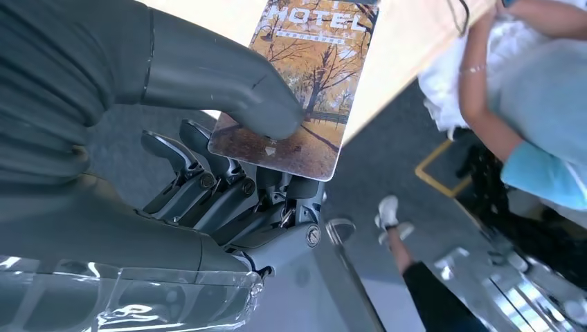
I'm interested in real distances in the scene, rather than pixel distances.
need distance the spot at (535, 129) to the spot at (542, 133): about 0.8 in
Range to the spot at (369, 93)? about 21.3 in
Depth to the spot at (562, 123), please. about 25.4 in
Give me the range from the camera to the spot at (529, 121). about 28.1 in
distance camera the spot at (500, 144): about 30.2 in
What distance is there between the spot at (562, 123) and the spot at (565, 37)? about 11.5 in
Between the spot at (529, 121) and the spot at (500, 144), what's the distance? about 3.2 in
